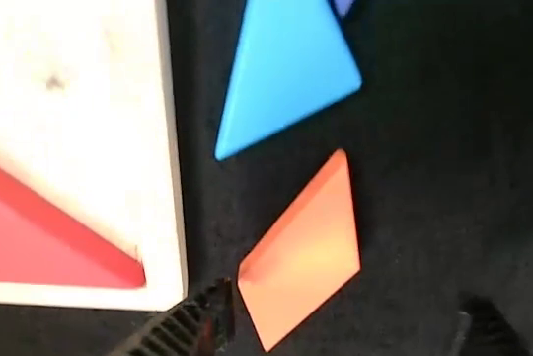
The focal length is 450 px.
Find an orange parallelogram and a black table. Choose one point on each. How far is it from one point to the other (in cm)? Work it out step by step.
Orange parallelogram: pixel (302, 251), depth ≈ 11.9 cm
Black table: pixel (436, 149), depth ≈ 10.8 cm
Gap across the image ≈ 4.0 cm
Depth gap = 11.9 - 10.8 = 1.1 cm
Straight-line distance = √(gap across the image² + depth gap²) = √(4.0² + 1.1²) = 4.1 cm
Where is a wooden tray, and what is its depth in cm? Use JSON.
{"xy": [173, 149], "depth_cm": 10.5}
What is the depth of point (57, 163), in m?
0.110
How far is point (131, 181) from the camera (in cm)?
11.2
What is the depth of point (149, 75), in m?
0.093
